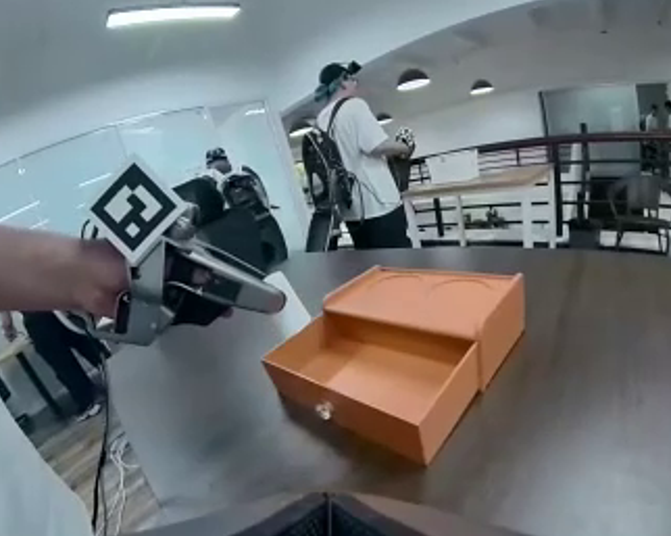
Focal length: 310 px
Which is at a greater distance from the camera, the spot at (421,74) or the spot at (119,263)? The spot at (421,74).
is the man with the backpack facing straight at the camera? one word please no
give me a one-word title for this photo workshop
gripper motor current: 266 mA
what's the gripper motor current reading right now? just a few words 266 mA
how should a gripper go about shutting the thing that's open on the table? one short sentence push gently on the middle of the drawer's front until it slides all the way in.
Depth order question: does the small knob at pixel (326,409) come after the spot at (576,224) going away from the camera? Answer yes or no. No.
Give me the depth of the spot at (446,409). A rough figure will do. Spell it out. Twenty-six centimetres.
